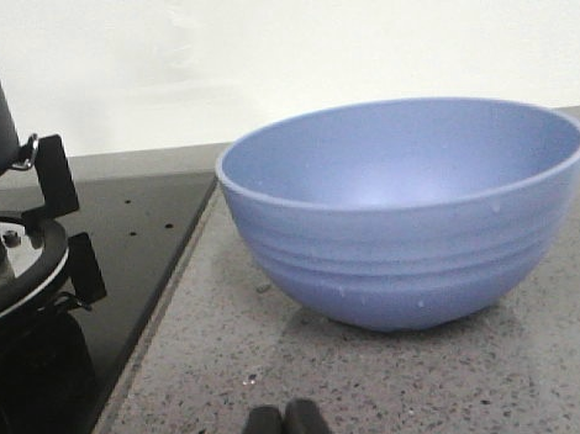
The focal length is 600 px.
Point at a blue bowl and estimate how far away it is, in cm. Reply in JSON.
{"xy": [406, 208], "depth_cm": 18.9}
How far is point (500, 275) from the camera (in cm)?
21.8
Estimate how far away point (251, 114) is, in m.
0.56
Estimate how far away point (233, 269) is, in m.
0.33
